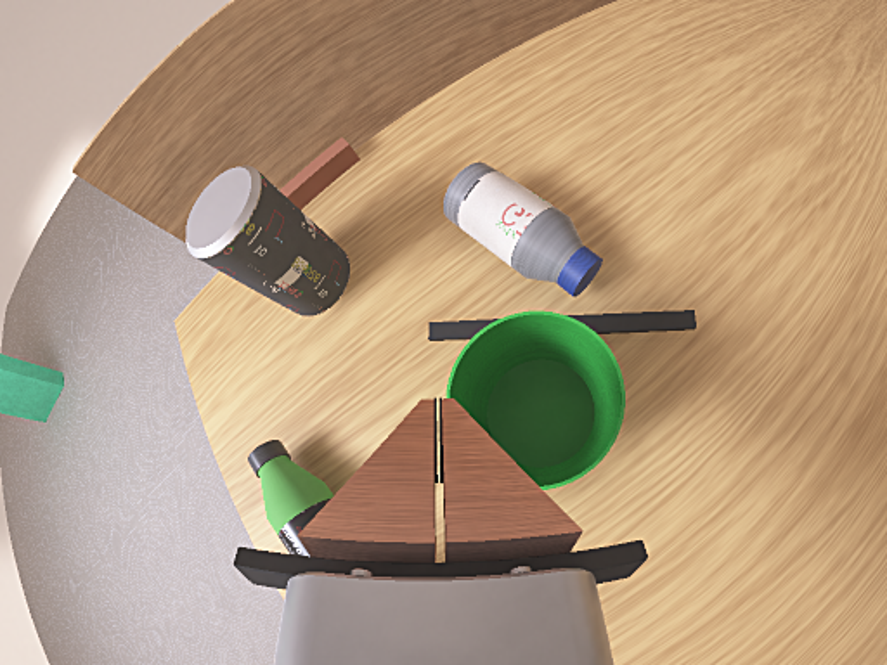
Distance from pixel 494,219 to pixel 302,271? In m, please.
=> 0.131 m
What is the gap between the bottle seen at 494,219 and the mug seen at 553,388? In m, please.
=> 0.035 m
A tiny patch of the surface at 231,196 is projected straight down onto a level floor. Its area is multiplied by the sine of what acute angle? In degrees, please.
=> 90°
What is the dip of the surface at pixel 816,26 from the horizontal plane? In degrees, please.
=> 0°
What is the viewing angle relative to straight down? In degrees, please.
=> 23°
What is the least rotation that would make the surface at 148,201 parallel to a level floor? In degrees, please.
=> 90°
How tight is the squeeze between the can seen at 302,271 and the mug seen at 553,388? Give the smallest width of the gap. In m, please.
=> 0.135 m
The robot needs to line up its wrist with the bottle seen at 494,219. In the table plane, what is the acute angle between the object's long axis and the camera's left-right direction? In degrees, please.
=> 46°
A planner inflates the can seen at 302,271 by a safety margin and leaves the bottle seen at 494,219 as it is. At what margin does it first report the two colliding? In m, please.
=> 0.086 m
